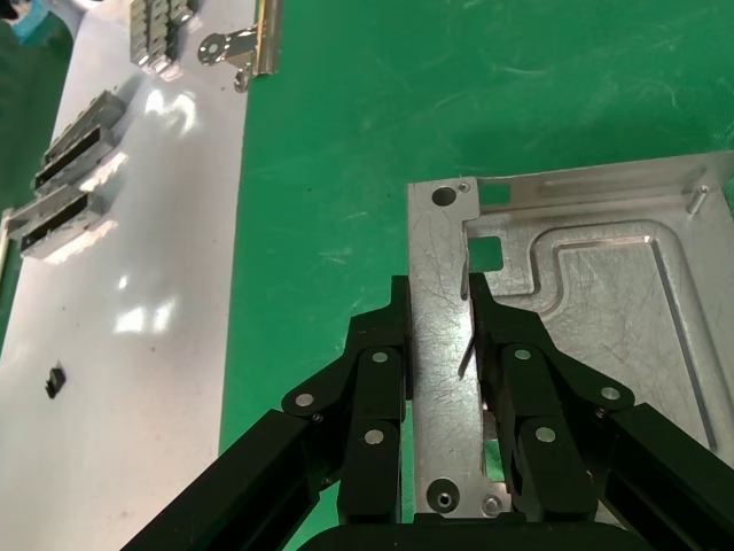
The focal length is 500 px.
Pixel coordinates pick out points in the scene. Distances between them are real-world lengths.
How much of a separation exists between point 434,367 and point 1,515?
58.8 centimetres

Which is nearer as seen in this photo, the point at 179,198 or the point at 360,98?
the point at 360,98

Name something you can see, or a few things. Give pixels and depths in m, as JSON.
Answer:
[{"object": "plate", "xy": [607, 332], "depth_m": 0.168}]

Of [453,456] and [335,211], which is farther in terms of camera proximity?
[335,211]

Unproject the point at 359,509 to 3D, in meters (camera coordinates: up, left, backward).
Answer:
(-0.038, 0.001, -0.081)

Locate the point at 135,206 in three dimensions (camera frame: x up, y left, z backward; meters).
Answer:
(0.076, 0.252, -0.566)

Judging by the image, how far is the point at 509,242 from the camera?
0.623ft

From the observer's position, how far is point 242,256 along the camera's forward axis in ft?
0.927

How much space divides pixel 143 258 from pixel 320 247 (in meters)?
0.340

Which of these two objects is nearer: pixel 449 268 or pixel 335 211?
pixel 449 268

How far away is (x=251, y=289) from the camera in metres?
0.271

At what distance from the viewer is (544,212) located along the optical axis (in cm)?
18.7

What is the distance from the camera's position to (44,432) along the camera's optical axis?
52.7 centimetres

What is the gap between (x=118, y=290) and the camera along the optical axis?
53.4 cm

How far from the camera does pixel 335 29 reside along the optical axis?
0.303 metres

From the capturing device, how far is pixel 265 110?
0.312m

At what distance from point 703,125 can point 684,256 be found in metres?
0.055

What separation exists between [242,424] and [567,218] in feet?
0.581
